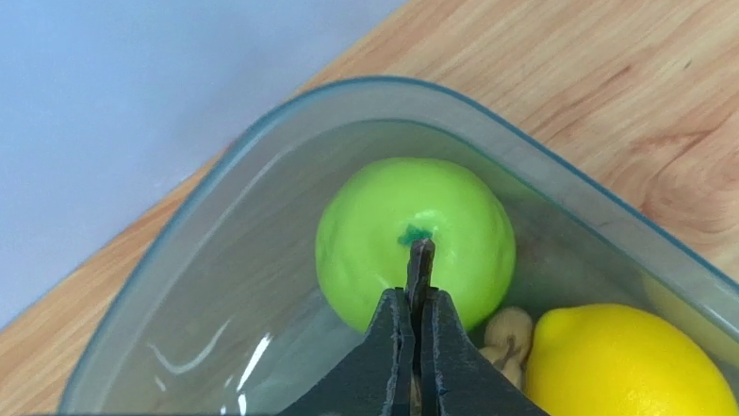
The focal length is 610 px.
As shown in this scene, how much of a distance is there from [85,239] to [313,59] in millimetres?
163

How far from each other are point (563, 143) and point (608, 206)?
8.9 cm

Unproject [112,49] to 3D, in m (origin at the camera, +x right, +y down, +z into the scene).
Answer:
(-0.098, -0.061, 0.247)

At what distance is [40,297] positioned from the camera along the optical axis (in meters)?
0.380

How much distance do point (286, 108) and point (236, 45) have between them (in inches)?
2.47

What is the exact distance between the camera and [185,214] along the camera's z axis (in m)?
0.246

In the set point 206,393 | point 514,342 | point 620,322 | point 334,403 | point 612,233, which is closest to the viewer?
point 334,403

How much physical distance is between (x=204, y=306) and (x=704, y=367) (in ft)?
0.787

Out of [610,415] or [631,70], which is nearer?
[610,415]

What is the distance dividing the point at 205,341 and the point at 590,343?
0.206 m

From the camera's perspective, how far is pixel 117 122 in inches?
11.14

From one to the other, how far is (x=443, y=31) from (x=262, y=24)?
0.087 meters

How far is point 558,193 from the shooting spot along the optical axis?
0.199 m

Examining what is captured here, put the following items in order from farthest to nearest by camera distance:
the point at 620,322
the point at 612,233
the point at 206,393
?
the point at 206,393 > the point at 620,322 > the point at 612,233

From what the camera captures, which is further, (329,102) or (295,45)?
(295,45)

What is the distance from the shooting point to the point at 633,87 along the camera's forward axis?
26.5cm

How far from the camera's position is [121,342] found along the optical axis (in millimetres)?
255

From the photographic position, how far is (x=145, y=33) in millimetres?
247

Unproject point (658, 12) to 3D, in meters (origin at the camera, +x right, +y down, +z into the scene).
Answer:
(0.129, -0.087, 0.264)

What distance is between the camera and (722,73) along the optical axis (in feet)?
0.825

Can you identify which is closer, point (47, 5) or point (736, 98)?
point (47, 5)

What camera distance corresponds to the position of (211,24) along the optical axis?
0.852 ft

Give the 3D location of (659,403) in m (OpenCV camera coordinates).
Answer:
(0.098, 0.066, 0.197)
